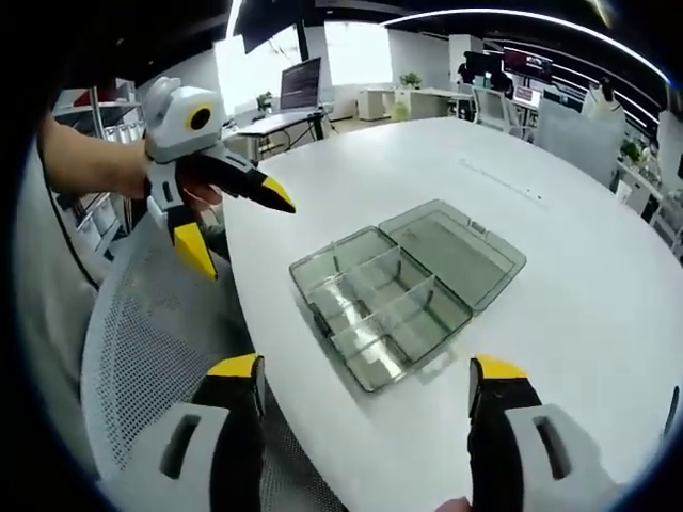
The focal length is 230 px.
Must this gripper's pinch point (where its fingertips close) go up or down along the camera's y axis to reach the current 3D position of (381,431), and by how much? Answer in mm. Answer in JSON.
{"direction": "down", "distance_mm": 95}

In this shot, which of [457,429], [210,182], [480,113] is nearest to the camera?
[457,429]

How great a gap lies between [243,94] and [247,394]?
447.8 cm

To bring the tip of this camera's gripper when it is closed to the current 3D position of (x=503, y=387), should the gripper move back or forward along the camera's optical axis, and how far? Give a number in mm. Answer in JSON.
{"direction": "back", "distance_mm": 60}

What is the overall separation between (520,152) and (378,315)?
86.2 centimetres

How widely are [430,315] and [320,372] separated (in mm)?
131

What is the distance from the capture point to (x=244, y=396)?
6.7 cm

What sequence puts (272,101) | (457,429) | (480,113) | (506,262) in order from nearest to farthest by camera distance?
(457,429) < (506,262) < (480,113) < (272,101)

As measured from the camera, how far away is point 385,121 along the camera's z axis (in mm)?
3893

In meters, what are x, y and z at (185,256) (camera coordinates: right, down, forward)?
(-0.146, -0.003, 0.149)

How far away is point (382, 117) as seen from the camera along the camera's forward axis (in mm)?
4090

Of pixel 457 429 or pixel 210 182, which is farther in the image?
pixel 210 182

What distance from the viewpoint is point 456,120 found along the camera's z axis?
97.3cm

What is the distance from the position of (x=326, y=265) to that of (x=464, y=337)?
0.587 feet

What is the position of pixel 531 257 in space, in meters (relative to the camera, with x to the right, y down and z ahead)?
(0.265, -0.004, 0.269)

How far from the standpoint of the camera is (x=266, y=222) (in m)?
0.40

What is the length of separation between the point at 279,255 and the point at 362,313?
0.540ft

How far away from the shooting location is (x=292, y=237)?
1.174 feet

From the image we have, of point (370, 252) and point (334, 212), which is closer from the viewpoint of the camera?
point (370, 252)

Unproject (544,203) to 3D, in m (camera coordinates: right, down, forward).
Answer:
(0.423, -0.129, 0.368)

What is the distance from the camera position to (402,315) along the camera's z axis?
226 mm

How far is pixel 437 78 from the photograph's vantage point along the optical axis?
4045mm

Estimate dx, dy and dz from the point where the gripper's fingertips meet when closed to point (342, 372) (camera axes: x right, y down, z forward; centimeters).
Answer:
(-2.7, 5.5, 7.3)

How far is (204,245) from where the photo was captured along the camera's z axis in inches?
5.74

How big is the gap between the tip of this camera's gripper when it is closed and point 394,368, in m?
0.09

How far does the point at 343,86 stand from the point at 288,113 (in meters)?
4.04

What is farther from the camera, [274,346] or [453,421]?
[274,346]
